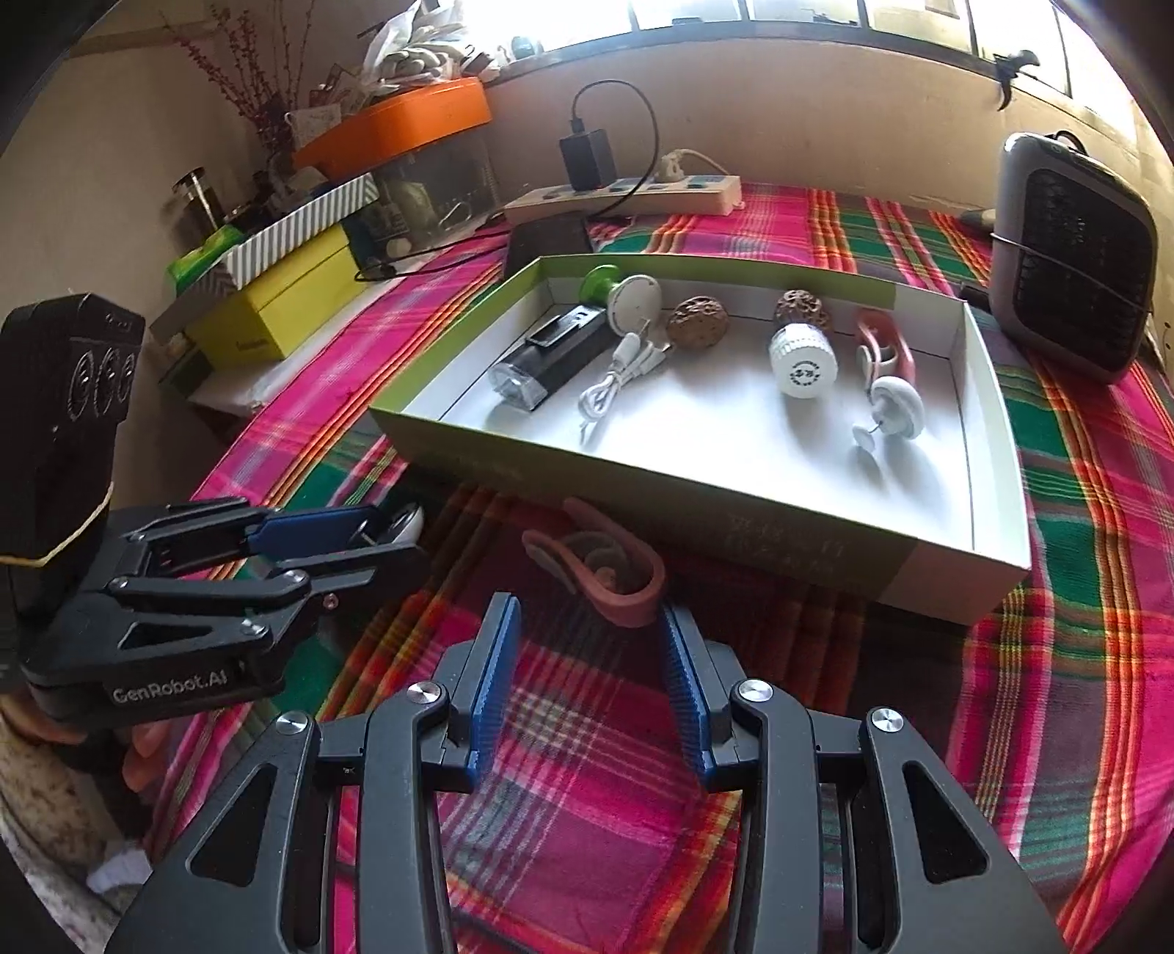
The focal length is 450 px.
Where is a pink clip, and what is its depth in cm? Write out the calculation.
Location: (601, 561)
Edges: (578, 589), (626, 530)
Size in the image = √((626 − 578)² + (589 − 530)²) = 76 px
Physical size ≈ 2.3 cm
Depth = focal length × physical size / size in the image = 450 × 2.3 / 76 = 13.6 cm
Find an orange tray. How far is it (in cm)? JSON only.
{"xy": [401, 124], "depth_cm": 35.9}
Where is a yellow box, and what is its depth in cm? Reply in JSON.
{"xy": [283, 306], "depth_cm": 36.2}
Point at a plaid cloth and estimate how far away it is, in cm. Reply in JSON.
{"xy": [588, 842], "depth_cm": 9.2}
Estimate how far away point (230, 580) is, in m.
0.097
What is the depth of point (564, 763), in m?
0.108
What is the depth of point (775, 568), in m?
0.124
